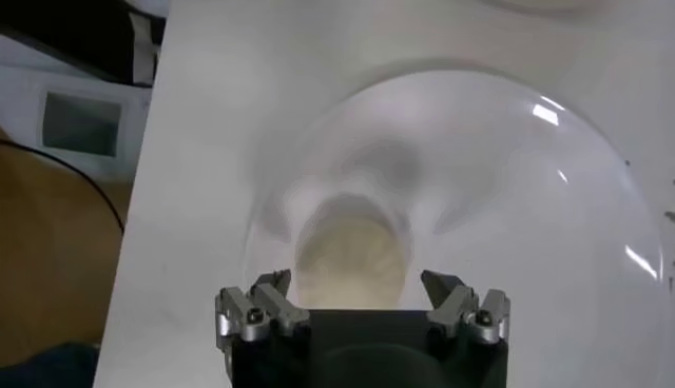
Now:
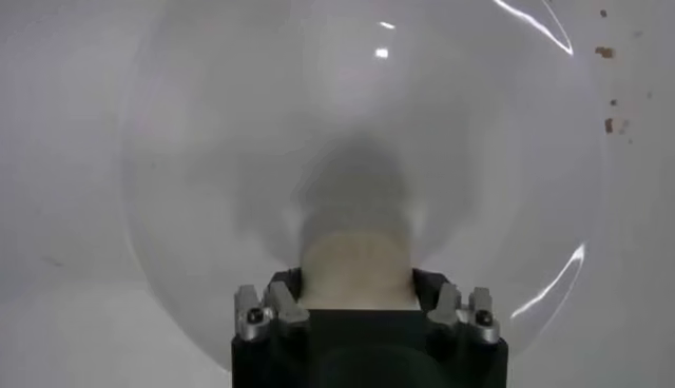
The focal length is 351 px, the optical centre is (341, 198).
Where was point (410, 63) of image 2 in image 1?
[501, 197]
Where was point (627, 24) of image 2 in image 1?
out of view
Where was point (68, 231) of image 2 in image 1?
[185, 289]
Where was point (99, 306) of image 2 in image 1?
[197, 360]
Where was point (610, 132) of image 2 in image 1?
[671, 287]
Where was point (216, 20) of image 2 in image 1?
[346, 136]
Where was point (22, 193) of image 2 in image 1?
[156, 250]
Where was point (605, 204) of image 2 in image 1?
[659, 353]
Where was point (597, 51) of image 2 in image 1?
[668, 212]
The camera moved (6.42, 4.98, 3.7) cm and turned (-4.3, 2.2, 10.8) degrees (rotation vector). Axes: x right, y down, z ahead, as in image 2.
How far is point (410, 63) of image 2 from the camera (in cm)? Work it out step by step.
Same point in image 1: (501, 197)
Lens distortion: small
Corrected for the turn = (501, 197) rotated by (4.3, -2.2, -10.8) degrees = (481, 143)
Shift in y = 143 − 63 = 80 px
Pixels from centre = 143 − 198 = -55 px
Depth = (focal length × move down − pixels from centre × move ahead) / shift = (351 × 4.98 − (-55) × 3.7) / 80 = (1747.98 − (-203.5)) / 80 = 1951.48 / 80 = 24.4 cm
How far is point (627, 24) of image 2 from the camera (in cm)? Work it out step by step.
Same point in image 1: out of view, so can't triangulate
Depth by eye ≈ 26.2 cm
